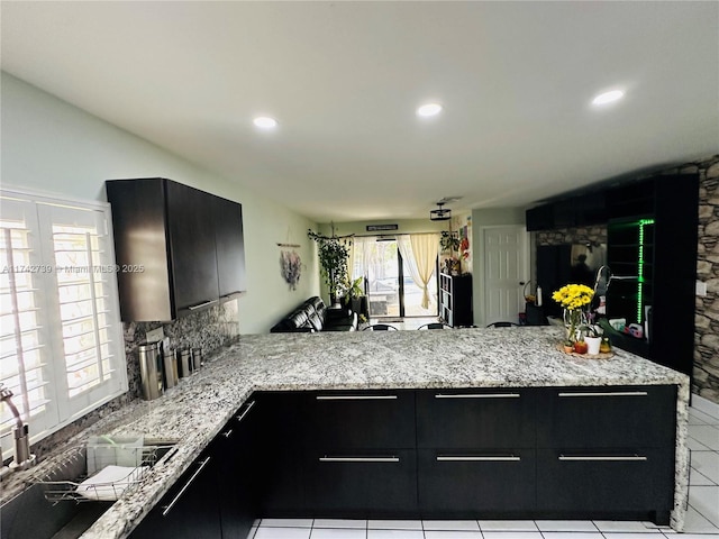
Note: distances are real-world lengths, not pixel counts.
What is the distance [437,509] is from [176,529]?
1.43m

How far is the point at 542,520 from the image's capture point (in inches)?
75.9

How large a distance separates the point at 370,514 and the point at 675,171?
434 cm

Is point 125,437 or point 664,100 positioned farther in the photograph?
point 664,100

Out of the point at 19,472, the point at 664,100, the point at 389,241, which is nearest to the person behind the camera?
the point at 19,472

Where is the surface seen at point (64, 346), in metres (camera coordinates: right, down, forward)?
(-1.31, 0.34, 1.41)

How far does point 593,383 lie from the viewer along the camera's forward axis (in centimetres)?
175

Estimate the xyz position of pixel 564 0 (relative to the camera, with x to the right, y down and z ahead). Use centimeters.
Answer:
(64, -84, 99)

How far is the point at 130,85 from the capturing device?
4.56 ft

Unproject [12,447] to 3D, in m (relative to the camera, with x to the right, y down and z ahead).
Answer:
(-1.28, 0.66, 1.17)

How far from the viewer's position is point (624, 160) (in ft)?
9.61

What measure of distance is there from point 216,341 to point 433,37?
8.21ft

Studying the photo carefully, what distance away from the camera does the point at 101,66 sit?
1.24 metres

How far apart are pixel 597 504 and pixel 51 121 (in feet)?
11.2

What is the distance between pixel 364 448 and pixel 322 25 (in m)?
2.07

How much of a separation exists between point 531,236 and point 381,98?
547cm

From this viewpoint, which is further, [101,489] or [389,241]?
[389,241]

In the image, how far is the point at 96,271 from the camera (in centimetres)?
158

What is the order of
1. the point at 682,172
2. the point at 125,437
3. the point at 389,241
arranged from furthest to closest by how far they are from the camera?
1. the point at 389,241
2. the point at 682,172
3. the point at 125,437

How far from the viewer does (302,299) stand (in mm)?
6008

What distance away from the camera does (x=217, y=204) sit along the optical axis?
214 centimetres

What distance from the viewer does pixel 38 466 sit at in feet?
4.01

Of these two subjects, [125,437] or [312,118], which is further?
[312,118]
